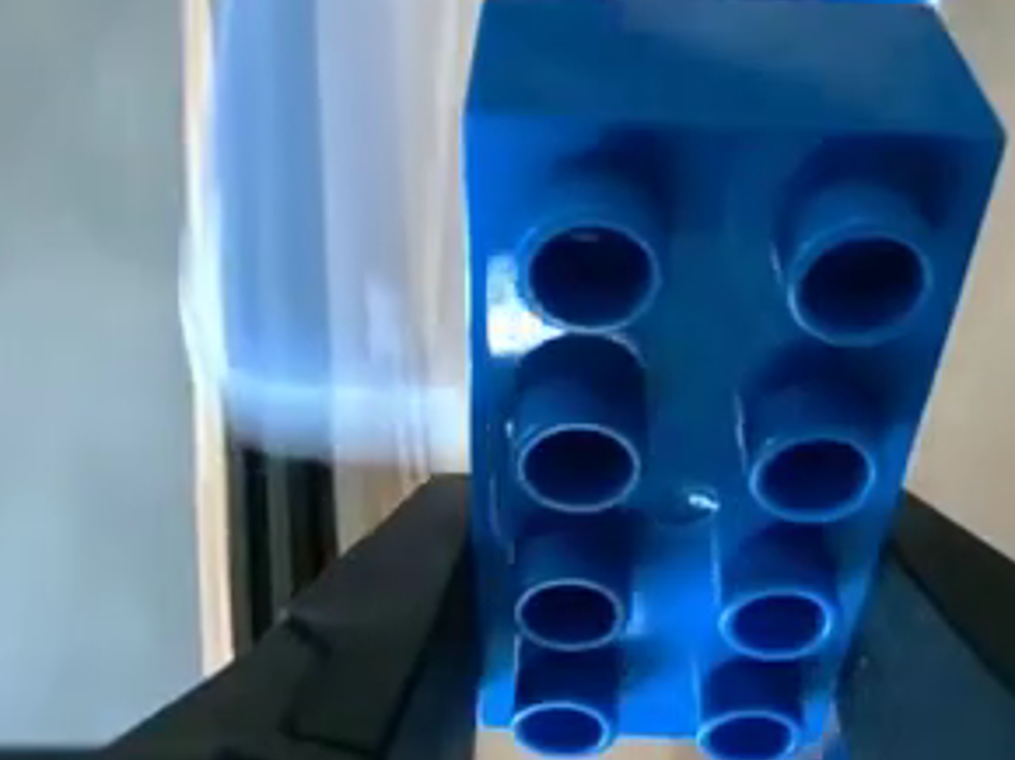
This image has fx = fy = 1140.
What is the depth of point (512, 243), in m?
0.072
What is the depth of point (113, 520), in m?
1.420
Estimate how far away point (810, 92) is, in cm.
7.0
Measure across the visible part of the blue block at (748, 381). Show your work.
Real size ~ 3.1 cm
Edge pixels: (475, 372), (929, 388)
Size in pixels = sqrt((929 - 475)**2 + (388 - 372)**2) = 454 px
